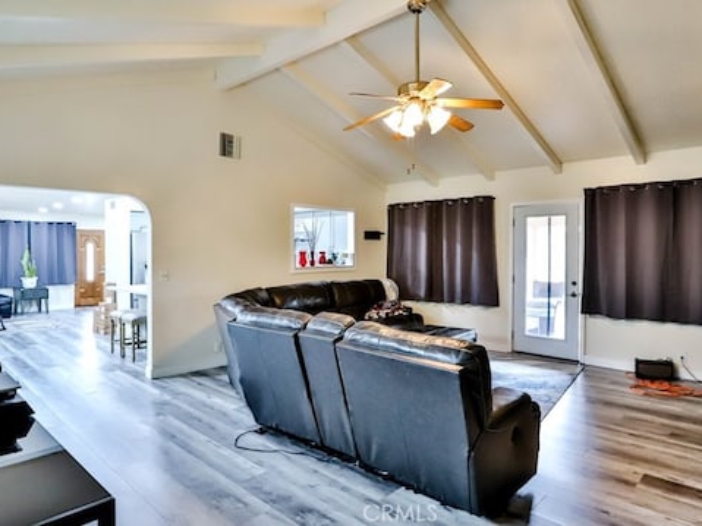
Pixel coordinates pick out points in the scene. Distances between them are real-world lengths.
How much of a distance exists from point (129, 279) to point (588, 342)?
278 inches

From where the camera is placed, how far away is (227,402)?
455cm

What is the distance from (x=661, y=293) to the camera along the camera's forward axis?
207 inches

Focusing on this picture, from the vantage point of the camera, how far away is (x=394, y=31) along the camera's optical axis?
4.39 m

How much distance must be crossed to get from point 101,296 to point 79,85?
28.7 ft

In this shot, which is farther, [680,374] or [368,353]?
[680,374]

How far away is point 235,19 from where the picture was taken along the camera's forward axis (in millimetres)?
3870

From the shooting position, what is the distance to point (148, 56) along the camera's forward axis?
423 centimetres

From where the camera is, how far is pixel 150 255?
17.5 ft

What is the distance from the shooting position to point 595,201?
5.74 meters

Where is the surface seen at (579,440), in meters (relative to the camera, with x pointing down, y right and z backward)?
(1.39, 1.80, -3.60)

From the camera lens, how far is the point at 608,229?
18.5ft

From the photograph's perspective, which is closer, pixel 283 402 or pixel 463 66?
pixel 283 402

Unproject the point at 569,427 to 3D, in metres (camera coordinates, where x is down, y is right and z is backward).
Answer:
(1.39, 1.85, -3.88)

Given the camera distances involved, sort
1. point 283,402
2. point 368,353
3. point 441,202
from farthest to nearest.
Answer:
point 441,202
point 283,402
point 368,353

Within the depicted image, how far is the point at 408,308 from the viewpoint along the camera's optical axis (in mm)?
6987

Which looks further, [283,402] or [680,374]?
[680,374]

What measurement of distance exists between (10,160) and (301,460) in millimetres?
3726

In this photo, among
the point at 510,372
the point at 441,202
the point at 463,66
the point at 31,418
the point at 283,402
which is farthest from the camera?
the point at 441,202

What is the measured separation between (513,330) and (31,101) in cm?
627

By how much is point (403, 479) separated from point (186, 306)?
145 inches

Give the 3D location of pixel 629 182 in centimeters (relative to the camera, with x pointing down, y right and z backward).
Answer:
(-97, 336, -552)

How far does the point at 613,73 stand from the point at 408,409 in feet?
12.3
